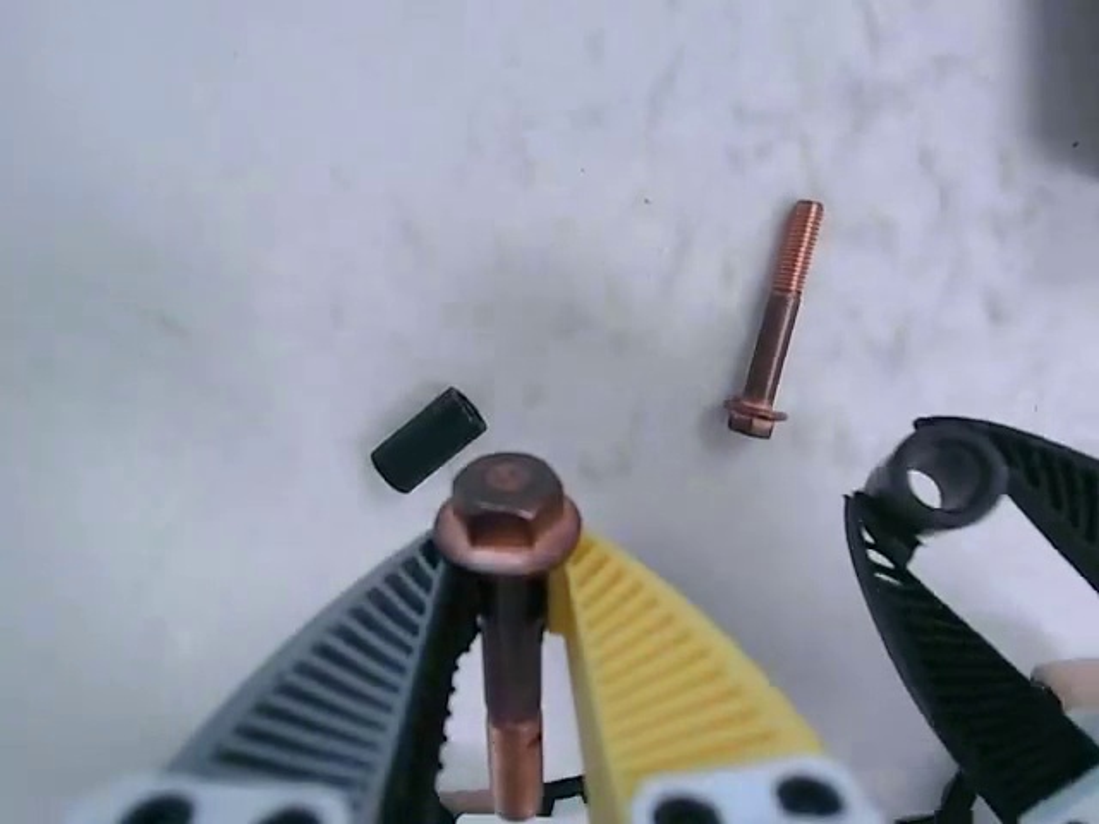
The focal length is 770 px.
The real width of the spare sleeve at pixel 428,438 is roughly 1.7 cm.
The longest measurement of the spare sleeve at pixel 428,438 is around 3.8 cm.
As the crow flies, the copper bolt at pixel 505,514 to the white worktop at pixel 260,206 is 17.3 cm.
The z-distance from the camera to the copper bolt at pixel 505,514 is 11.6 cm.
